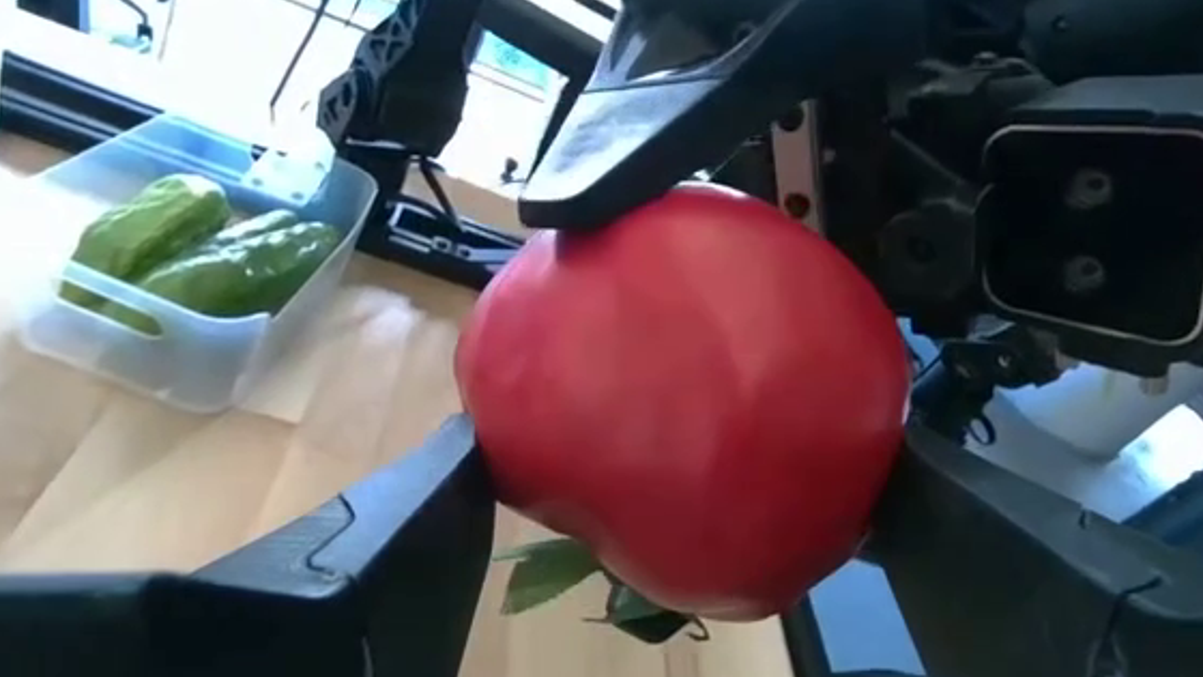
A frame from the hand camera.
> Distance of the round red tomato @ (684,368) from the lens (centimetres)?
Around 8.5 centimetres
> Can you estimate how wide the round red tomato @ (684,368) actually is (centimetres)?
Around 5.9 centimetres
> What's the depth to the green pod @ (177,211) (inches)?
Around 16.8 inches
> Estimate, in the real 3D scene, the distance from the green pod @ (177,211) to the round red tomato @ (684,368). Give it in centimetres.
Around 44.4 centimetres
